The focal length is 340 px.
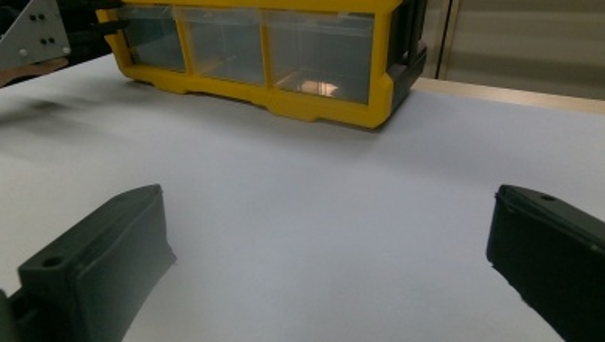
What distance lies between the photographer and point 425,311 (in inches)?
6.92

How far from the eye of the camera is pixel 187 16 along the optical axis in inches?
14.57

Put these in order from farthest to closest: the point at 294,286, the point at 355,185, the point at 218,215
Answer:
1. the point at 355,185
2. the point at 218,215
3. the point at 294,286

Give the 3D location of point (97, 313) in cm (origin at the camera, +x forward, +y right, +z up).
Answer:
(6.0, -3.7, -2.6)

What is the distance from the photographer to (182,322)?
0.576 feet

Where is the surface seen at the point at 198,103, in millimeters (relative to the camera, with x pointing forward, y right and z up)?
(408, -127, 82)

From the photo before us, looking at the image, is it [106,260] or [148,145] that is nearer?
[106,260]

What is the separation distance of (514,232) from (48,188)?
0.329m

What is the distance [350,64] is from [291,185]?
13.4cm

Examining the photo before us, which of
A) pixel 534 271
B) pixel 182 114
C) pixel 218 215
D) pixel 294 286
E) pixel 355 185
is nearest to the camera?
pixel 534 271

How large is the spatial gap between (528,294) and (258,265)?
0.487 feet

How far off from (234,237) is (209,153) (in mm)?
115

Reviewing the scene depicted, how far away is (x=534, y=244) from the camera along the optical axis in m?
0.081

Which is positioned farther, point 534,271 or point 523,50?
point 523,50

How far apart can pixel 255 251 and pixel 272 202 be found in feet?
0.155

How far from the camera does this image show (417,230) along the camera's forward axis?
0.223m

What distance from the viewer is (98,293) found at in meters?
0.060

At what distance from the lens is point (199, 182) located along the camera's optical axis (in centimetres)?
27.6

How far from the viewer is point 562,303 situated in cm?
7.6

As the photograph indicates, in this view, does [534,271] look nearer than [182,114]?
Yes

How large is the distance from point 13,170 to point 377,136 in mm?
339

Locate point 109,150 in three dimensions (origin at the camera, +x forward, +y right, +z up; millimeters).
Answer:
(327, -189, 21)

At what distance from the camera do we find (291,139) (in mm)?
328
